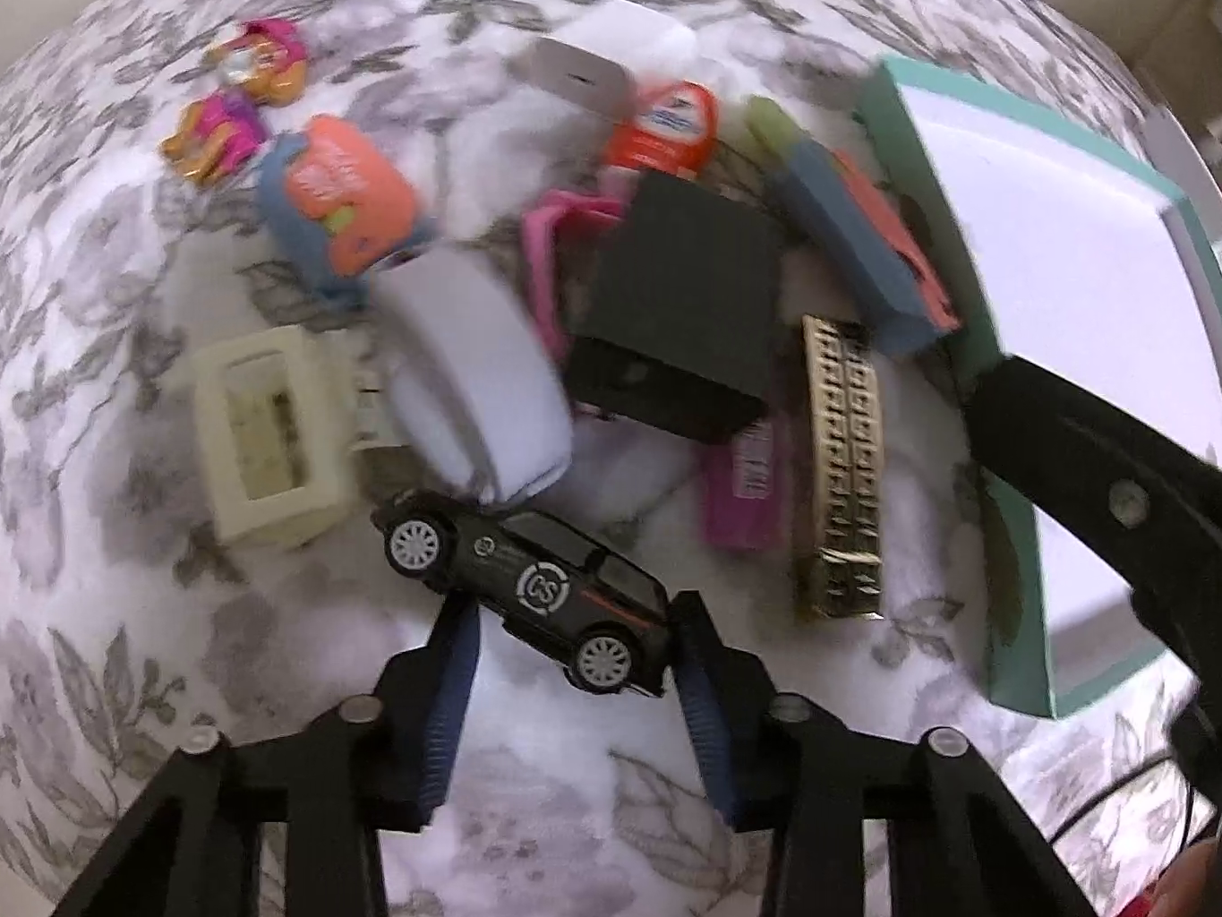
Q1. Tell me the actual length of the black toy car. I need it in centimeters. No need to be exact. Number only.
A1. 6

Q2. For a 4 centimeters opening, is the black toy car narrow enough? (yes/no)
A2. yes

